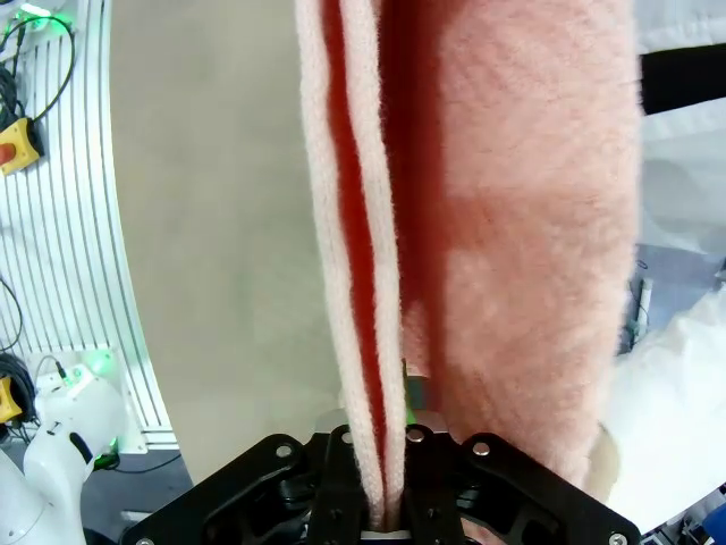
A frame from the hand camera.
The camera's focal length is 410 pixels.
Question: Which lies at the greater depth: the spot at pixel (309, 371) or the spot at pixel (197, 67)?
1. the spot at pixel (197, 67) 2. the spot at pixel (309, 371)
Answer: 2

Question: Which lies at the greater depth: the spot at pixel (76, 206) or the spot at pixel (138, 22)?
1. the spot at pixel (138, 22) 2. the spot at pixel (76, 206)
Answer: 2

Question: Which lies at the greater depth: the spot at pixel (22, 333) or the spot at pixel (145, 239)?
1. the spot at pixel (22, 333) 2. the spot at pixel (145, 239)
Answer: 1

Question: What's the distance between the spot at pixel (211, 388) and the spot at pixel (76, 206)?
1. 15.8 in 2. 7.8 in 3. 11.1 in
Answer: 1

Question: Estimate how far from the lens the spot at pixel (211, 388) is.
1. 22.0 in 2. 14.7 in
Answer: 1

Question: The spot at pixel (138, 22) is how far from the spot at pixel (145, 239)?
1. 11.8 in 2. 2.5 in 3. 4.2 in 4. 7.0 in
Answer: 1

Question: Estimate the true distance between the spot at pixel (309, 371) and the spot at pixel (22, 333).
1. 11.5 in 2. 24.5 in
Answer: 2

